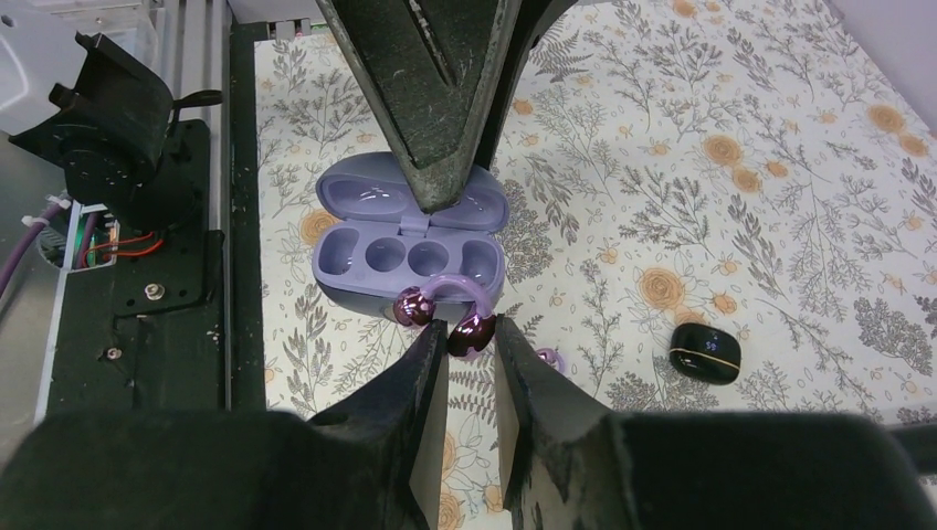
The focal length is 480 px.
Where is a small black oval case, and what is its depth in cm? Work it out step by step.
Position in the image: (705, 353)
Edge pixels: (697, 379), (714, 328)
Size in pixels = √((714 - 697)² + (379 - 328)²) = 54 px
Actual size ≈ 4.2 cm
Depth = focal length · actual size / size in pixels = 480 · 4.2 / 54 = 37.3 cm
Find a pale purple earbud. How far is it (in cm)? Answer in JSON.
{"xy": [473, 332], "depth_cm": 13.8}
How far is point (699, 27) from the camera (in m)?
0.574
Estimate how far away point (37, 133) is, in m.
0.293
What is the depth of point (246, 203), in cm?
44.1
